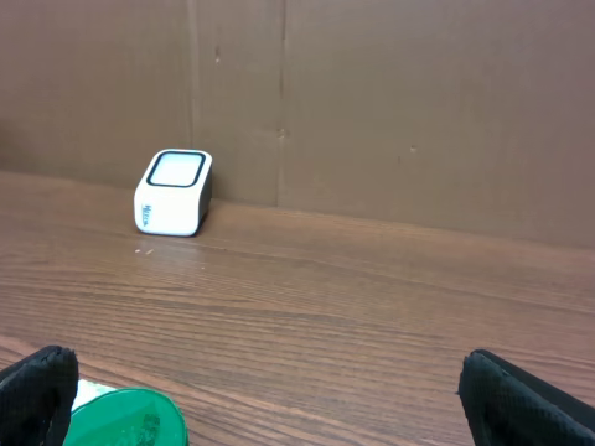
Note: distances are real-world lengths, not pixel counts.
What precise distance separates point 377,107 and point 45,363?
0.543 meters

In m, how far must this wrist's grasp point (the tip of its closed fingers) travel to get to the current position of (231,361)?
0.267

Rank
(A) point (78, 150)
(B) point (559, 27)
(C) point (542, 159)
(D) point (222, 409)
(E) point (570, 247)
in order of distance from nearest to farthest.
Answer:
(D) point (222, 409) < (B) point (559, 27) < (C) point (542, 159) < (E) point (570, 247) < (A) point (78, 150)

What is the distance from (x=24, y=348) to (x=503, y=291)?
1.614 ft

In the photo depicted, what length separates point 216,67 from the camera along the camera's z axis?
590 millimetres

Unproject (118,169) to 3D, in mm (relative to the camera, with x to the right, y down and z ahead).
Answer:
(-323, -97, 702)

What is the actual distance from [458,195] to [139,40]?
20.85 inches

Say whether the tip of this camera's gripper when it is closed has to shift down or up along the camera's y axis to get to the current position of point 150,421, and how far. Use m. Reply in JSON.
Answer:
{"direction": "down", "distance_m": 0.063}

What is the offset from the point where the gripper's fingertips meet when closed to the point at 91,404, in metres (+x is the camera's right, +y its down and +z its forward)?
(-0.099, 0.059, 0.103)

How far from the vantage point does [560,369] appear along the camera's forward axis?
36.3 cm

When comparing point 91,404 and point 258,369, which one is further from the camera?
point 258,369

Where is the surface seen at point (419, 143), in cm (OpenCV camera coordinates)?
(16.8, -11.1, 57.0)

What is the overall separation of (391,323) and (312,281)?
0.328ft

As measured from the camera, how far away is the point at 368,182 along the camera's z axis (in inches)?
23.98

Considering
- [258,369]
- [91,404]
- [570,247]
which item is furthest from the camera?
[570,247]

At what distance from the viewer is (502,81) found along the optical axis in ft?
1.701

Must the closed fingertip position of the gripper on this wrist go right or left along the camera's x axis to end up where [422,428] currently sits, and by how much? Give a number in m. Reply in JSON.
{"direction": "right", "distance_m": 0.097}

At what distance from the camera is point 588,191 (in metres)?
0.549

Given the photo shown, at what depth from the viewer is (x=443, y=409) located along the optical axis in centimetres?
31.5

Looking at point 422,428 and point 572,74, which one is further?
point 572,74

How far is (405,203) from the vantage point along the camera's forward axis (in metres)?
0.609

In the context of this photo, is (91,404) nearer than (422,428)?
Yes

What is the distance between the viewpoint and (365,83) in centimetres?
55.5

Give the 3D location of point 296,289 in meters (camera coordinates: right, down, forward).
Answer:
(-0.002, 0.073, 0.447)

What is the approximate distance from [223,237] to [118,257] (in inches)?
5.43

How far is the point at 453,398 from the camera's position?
1.065 feet

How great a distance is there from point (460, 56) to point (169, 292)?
0.455 meters
